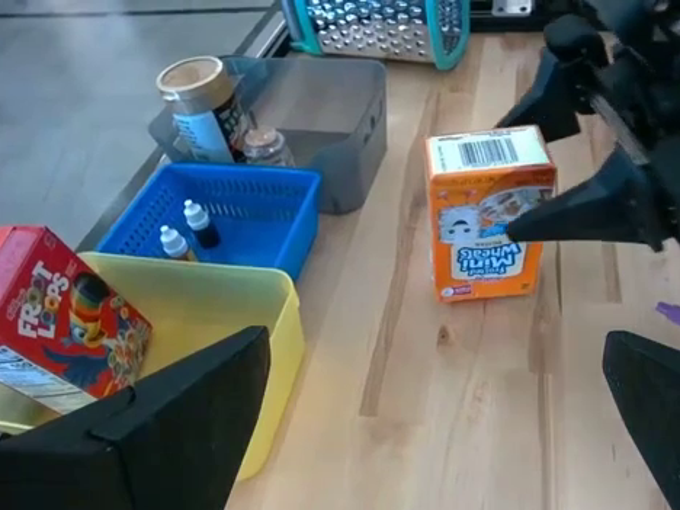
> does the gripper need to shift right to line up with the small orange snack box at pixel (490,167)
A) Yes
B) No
A
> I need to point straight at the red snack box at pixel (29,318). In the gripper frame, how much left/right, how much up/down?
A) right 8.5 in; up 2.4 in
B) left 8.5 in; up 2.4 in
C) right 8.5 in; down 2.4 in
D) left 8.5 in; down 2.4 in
D
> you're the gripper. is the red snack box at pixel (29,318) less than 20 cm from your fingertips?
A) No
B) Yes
A
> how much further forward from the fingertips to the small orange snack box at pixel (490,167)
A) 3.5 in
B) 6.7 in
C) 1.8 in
B
